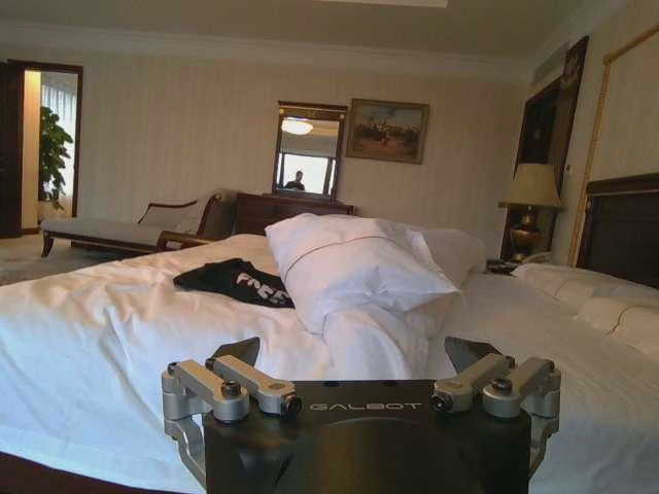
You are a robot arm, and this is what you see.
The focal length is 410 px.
How far off is the spot at pixel (560, 109) from whoever took this picture?
[1] 6.43 metres
[2] 3.07 metres
2
farther from camera: the spot at pixel (284, 24) than the spot at pixel (147, 213)?
[1] No
[2] Yes
1
Estimate how far from the lens the spot at pixel (374, 151) is.
[1] 1.96 metres
[2] 4.20 metres
[3] 2.87 metres
2
Where along the depth axis is the spot at pixel (107, 162), counting from the camera?
[1] 4.55 metres
[2] 1.25 metres
[3] 2.39 metres
1
Determine the distance from the spot at pixel (147, 213) to the spot at pixel (374, 151).
[1] 1.69 metres
[2] 2.56 metres
2
For this image, determine the depth of the spot at pixel (493, 128).
[1] 1.85 metres
[2] 19.38 metres
[3] 4.04 metres
[4] 8.85 metres
3
